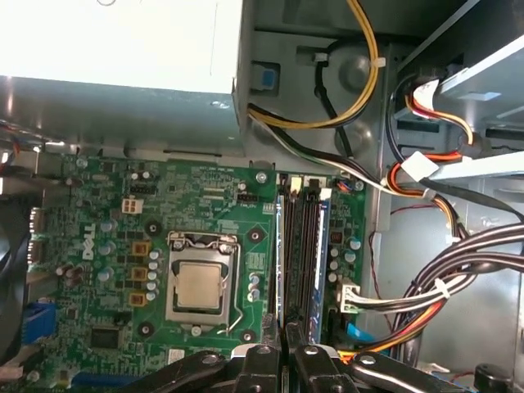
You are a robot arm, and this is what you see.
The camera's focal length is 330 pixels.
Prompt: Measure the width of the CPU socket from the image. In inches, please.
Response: My estimate is 2.0 inches.

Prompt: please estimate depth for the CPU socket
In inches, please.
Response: 9.3 inches or so.

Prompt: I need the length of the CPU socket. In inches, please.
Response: Somewhere around 2.8 inches.

